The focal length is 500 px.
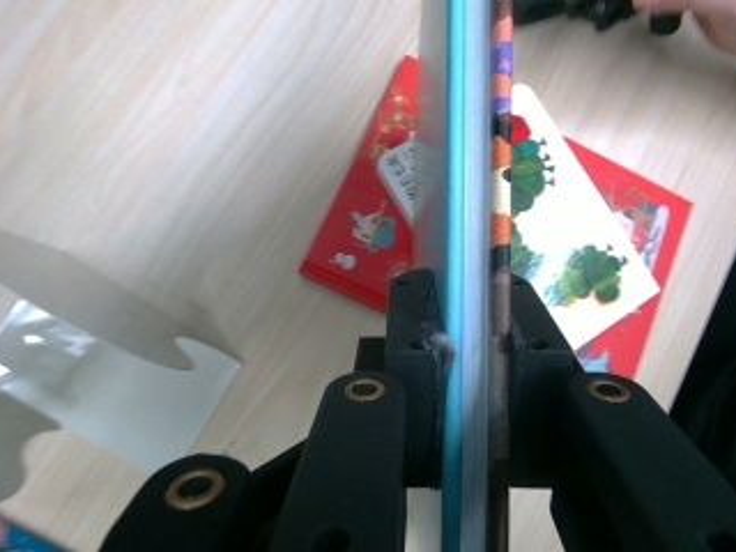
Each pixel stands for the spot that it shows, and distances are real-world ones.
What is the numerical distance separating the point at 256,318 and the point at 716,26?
1.278ft

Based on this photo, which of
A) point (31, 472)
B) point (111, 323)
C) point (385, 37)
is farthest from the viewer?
point (385, 37)

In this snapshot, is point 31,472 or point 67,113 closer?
point 31,472

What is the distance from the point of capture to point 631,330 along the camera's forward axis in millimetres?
346

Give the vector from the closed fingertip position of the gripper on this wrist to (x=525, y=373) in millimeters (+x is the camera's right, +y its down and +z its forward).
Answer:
(5, 8, -36)

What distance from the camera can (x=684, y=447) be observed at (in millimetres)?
57

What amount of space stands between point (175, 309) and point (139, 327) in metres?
0.106

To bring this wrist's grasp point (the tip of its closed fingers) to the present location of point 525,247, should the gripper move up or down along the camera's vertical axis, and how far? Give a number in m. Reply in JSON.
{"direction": "up", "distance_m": 0.027}

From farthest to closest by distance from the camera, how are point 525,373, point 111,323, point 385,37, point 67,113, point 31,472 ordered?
point 385,37 > point 67,113 > point 31,472 > point 111,323 > point 525,373

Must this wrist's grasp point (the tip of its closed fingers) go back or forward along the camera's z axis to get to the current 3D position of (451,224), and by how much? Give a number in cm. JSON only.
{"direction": "back", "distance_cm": 2.8}

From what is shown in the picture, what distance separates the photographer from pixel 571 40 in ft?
1.263

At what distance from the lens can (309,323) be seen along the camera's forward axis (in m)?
0.339

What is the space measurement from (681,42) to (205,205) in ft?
1.317

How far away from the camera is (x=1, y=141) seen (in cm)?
33.9

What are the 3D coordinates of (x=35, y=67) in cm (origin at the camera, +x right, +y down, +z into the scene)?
(-21.8, -13.7, 34.7)

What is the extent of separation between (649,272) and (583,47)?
18.8 cm

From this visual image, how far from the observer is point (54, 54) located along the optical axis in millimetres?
350

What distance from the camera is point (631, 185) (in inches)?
14.24

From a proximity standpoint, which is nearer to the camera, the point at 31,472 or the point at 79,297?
the point at 79,297

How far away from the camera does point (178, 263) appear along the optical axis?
33.7cm

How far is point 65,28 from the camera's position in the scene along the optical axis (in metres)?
0.352

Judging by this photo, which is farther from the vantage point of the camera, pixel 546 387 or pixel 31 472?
pixel 31 472

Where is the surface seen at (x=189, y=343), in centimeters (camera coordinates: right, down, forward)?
(-11.3, 4.3, 33.0)

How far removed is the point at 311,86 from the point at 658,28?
268mm

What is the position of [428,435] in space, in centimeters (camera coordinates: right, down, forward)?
(1.0, 2.5, 7.8)

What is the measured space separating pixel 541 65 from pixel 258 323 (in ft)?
0.948

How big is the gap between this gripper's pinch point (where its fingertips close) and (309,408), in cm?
24.0
